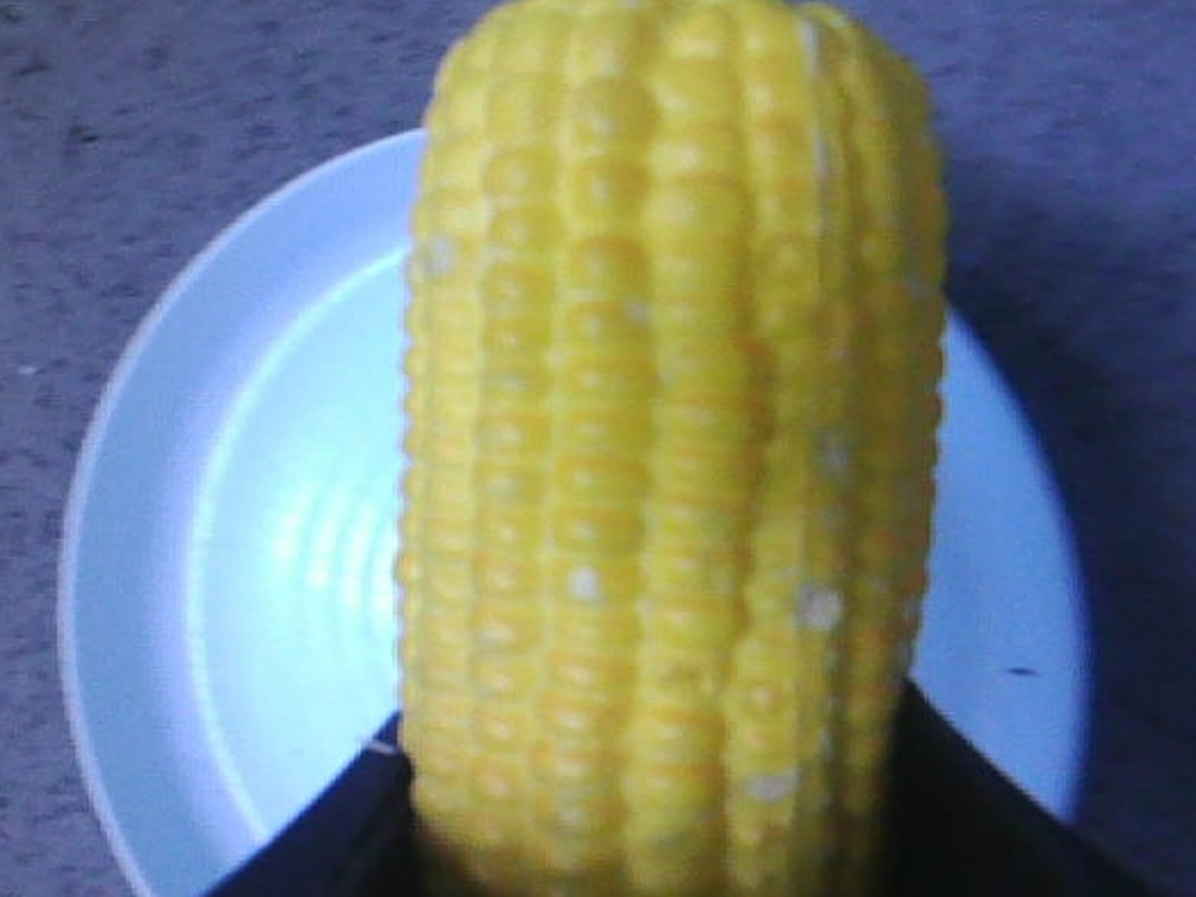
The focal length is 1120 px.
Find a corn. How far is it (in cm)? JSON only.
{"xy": [679, 256], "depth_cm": 8.1}
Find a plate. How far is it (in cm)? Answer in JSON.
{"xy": [227, 537], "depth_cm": 22.6}
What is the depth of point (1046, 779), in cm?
18.7
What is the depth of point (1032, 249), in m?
0.210
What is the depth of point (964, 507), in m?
0.200
